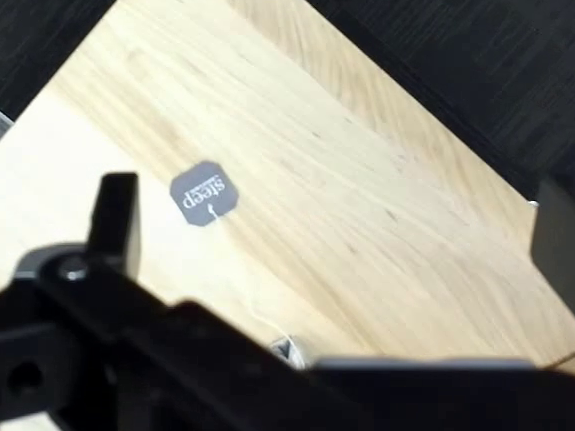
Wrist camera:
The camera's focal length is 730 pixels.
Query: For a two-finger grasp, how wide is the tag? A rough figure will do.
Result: 3 centimeters
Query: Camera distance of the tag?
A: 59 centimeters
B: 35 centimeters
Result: B
